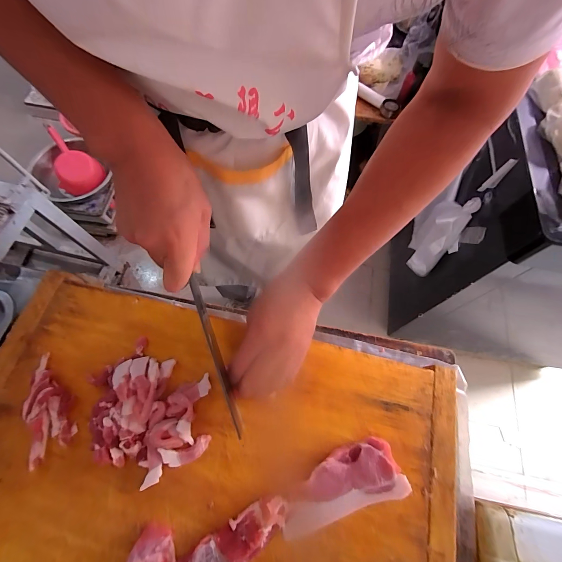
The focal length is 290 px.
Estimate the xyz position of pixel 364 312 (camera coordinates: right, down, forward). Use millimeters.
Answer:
(390, 149, 1355)

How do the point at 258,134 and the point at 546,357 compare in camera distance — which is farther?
the point at 546,357

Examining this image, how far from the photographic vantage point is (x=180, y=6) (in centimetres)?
13.2

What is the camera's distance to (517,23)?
0.189m

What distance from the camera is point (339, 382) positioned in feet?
1.222

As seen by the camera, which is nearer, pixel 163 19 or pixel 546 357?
pixel 163 19

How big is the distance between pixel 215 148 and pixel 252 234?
170 mm

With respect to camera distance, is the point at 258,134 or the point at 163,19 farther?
the point at 258,134

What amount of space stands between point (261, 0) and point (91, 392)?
0.421 m

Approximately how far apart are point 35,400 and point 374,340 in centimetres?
44.2

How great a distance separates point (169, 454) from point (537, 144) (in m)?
0.836

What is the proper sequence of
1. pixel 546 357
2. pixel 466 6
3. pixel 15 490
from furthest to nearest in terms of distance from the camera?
1. pixel 546 357
2. pixel 15 490
3. pixel 466 6

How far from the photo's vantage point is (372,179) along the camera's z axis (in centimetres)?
31.6

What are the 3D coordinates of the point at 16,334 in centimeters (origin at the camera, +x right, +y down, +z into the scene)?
(-34.7, 7.0, 38.1)

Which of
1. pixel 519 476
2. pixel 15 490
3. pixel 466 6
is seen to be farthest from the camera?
pixel 519 476

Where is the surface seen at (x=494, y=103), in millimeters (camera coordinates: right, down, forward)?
(179, -148, 243)

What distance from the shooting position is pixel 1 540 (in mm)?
306

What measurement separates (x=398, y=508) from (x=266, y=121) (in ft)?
1.404

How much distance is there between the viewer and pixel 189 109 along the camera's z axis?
0.881 ft

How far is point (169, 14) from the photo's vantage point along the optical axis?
0.442ft

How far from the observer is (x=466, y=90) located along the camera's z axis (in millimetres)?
251

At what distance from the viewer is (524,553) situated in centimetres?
32.2

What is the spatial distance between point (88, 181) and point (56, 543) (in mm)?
1395
